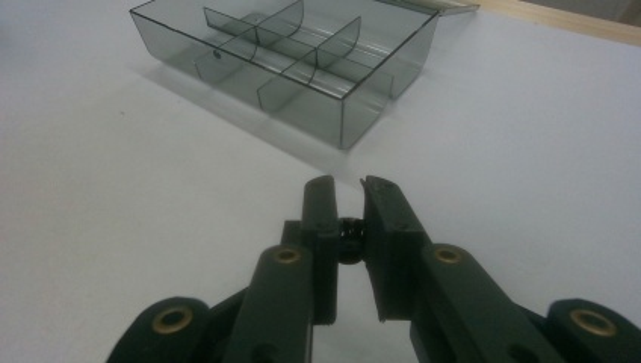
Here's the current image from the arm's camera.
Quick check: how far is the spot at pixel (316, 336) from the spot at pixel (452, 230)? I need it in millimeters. 87 millimeters
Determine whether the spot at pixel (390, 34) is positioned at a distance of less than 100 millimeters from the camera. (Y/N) N
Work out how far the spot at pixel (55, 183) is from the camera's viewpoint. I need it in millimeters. 192 millimeters
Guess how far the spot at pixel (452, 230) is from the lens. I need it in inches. 6.7 inches
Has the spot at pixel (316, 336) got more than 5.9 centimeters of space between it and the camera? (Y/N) Y
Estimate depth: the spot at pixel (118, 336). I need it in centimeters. 14.0 centimeters
